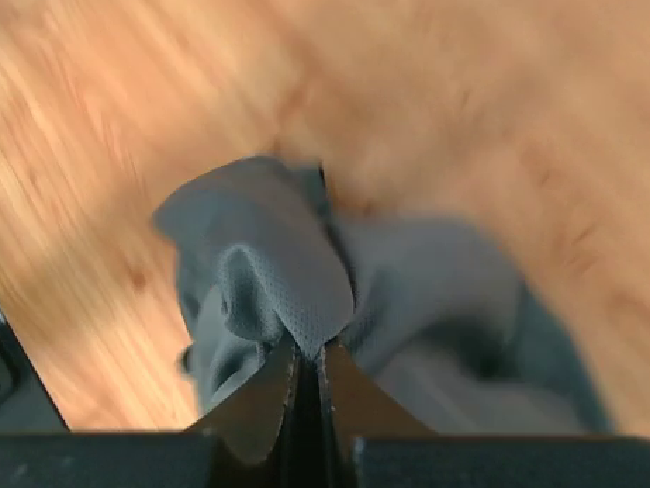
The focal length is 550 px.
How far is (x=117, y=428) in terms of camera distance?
1.284ft

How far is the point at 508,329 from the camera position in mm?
307

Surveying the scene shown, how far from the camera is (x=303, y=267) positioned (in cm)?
14.7

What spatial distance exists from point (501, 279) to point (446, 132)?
0.100m

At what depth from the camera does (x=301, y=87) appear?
1.237 ft

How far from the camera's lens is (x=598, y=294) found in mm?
315

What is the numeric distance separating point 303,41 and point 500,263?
0.657 ft

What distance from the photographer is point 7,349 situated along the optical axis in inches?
16.59

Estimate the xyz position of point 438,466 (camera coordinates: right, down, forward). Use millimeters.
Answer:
(7, 14, 33)

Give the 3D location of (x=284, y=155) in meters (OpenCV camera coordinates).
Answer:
(-0.027, -0.060, 0.376)

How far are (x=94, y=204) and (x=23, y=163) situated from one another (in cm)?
8.0

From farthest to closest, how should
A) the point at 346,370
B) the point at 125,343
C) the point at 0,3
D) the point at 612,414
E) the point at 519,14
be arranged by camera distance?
the point at 0,3, the point at 125,343, the point at 519,14, the point at 612,414, the point at 346,370

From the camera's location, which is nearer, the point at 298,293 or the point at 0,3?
the point at 298,293

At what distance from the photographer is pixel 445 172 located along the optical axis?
1.134 ft

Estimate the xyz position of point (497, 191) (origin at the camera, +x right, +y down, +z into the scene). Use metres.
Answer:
(0.105, -0.032, 0.336)

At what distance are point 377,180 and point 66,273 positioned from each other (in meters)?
0.249

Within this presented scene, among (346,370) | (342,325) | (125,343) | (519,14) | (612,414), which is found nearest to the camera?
(346,370)

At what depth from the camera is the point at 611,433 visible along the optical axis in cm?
30.3

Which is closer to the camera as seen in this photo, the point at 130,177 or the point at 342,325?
the point at 342,325

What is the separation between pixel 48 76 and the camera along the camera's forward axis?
0.437m

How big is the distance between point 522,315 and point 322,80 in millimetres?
200

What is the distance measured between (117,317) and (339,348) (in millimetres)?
318

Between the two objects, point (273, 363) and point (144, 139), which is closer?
point (273, 363)
